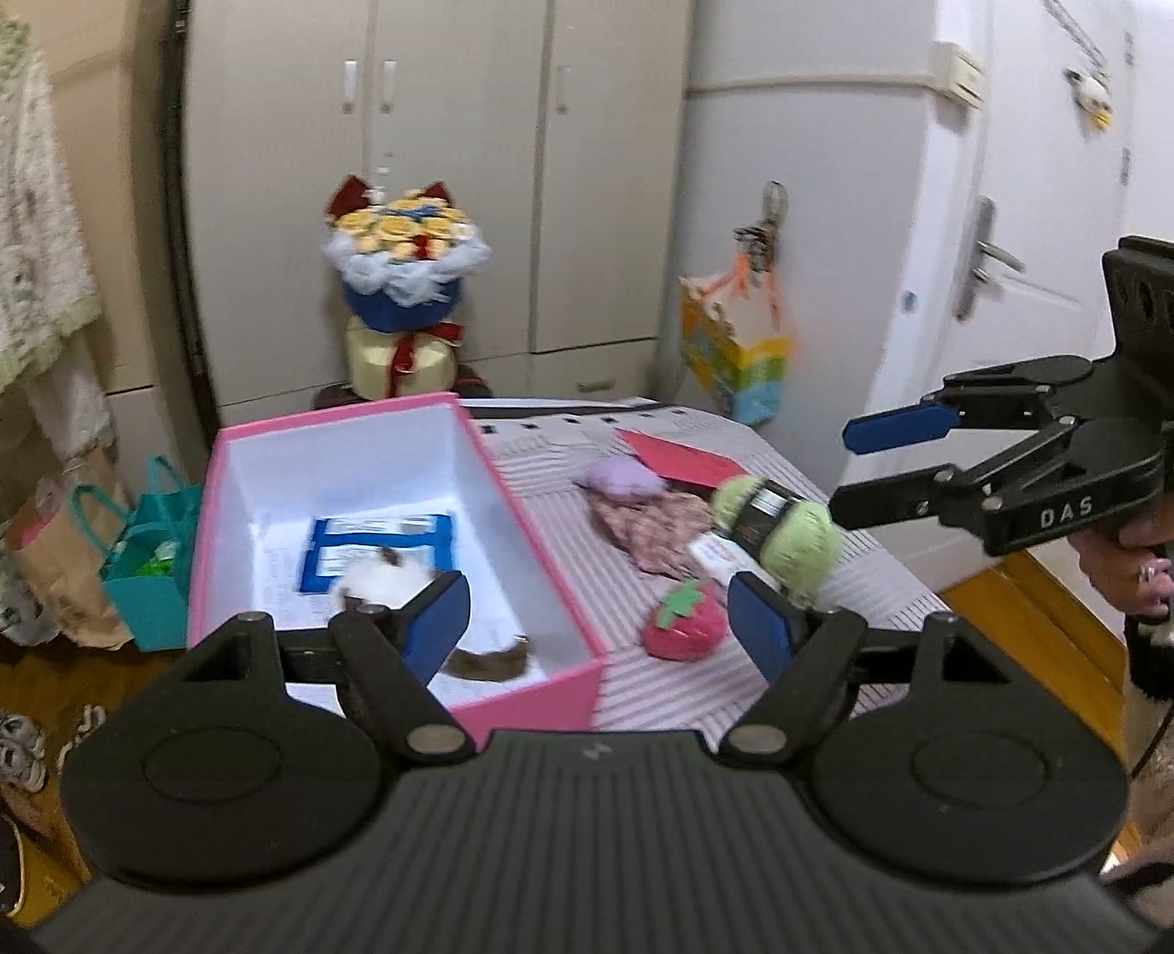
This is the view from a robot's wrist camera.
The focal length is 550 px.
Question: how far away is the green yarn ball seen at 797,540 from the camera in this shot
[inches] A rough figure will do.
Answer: Roughly 17 in.

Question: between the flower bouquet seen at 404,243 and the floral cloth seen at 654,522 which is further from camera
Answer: The flower bouquet is more distant.

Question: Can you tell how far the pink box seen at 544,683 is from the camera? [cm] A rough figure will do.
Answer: It's roughly 23 cm from the lens.

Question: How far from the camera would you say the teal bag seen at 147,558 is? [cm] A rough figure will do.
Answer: Roughly 80 cm from the viewpoint.

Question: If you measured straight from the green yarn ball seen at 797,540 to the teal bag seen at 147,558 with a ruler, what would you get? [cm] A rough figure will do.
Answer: approx 111 cm

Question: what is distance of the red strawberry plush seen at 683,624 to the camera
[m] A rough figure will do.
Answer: 0.37 m, roughly.

